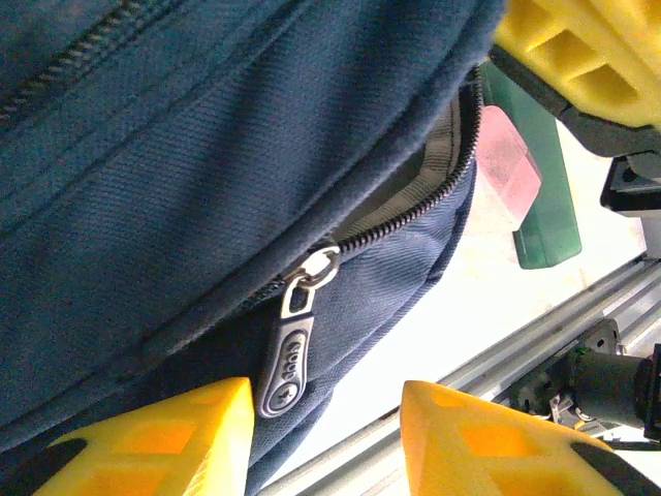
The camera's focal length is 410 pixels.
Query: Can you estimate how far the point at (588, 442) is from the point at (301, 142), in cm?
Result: 7.0
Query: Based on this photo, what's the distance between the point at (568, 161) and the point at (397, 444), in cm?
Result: 35.4
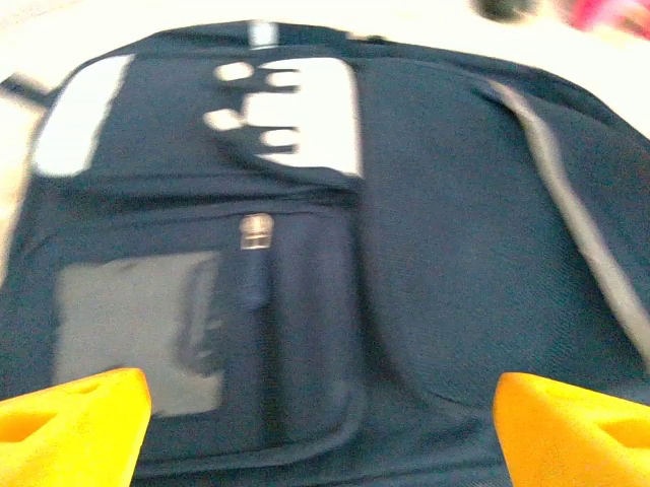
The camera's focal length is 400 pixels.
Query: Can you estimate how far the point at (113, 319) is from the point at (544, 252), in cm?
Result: 21.5
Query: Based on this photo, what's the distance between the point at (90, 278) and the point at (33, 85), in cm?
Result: 27.9
